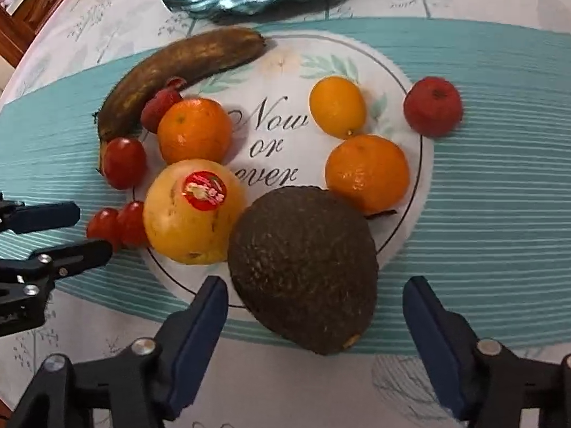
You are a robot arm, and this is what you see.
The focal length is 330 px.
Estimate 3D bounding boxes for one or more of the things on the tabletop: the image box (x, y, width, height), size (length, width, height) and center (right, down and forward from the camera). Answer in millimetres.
1. dark avocado: [227, 186, 151, 169], [59, 55, 54], [12, 25, 137] mm
2. dark red round fruit: [403, 77, 60, 60], [31, 28, 27], [79, -54, 159] mm

